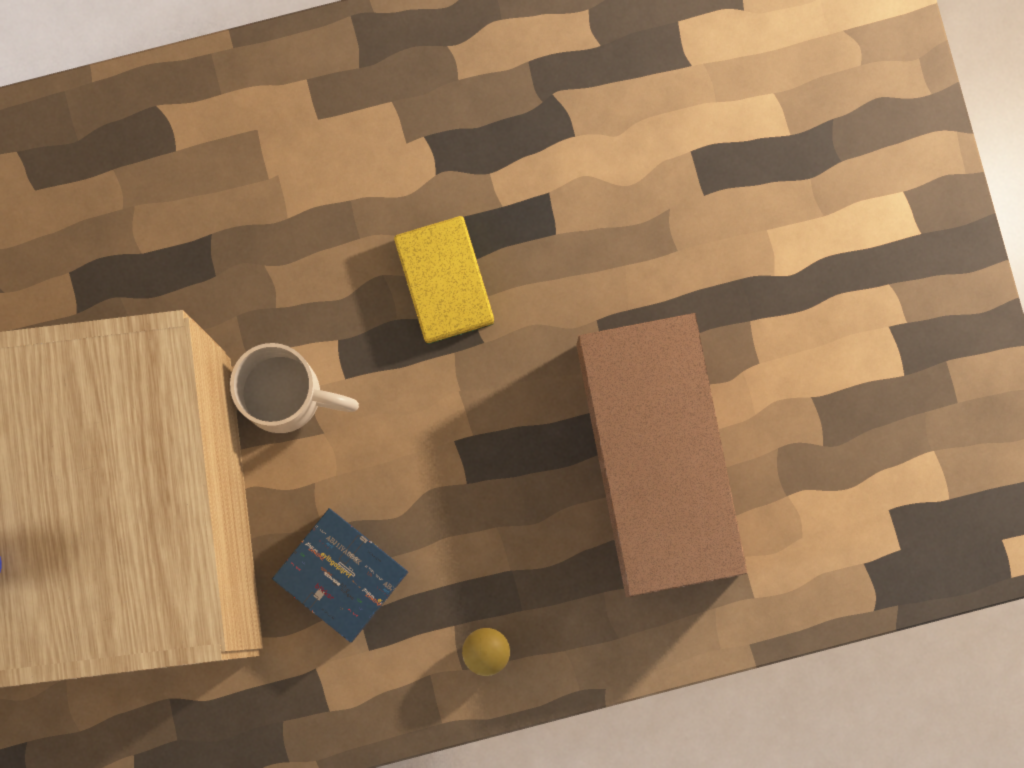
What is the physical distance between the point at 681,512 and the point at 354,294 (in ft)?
1.11

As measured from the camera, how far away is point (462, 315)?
7.388ft

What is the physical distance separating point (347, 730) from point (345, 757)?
22 millimetres

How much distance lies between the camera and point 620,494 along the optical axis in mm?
2186

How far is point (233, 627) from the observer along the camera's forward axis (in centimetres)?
202.7

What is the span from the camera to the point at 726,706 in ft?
9.93

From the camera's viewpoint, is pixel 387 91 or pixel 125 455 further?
pixel 387 91

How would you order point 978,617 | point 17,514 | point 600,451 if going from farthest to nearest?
1. point 978,617
2. point 600,451
3. point 17,514

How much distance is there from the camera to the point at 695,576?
218.0 centimetres

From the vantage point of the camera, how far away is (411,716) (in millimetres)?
2246

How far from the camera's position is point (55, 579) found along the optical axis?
1.96 m

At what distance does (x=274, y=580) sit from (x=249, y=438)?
12.6 centimetres

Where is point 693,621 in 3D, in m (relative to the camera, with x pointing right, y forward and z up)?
(0.152, 2.254, -0.199)

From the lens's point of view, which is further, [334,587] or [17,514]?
[334,587]

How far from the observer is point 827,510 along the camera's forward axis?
2.26 metres

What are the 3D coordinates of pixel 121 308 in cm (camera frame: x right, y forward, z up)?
(-33.0, 227.7, 6.4)

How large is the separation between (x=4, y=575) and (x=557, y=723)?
3.852 feet
